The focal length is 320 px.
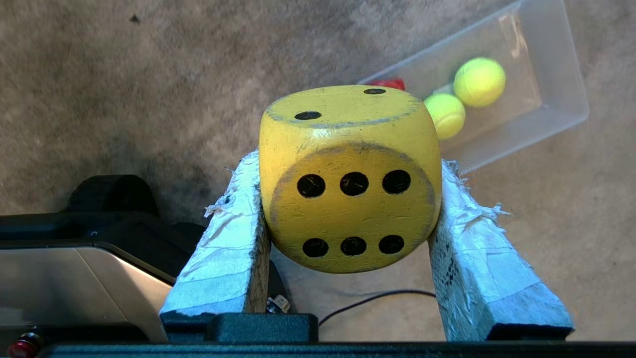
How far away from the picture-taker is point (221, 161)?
1.727ft

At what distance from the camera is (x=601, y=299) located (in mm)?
612

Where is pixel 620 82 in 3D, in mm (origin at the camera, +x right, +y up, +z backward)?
(448, 145, -476)

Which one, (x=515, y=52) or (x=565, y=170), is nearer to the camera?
(x=515, y=52)

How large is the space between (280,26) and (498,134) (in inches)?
14.28

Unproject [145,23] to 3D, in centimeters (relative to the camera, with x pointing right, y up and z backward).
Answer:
(-25.3, 22.7, -46.1)

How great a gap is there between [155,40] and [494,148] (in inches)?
20.42

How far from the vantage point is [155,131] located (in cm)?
51.3

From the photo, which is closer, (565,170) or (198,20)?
(198,20)

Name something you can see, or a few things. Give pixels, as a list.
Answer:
- yellow die (350, 181)

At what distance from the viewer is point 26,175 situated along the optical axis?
0.54m

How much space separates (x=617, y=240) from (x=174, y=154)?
783mm

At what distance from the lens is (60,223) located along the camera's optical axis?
1.122ft

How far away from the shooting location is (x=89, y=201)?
43.3 cm

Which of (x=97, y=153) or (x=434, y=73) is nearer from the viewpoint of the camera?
(x=434, y=73)

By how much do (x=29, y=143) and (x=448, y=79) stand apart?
67.8 cm

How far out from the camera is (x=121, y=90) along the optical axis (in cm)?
49.3

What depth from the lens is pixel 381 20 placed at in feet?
1.49
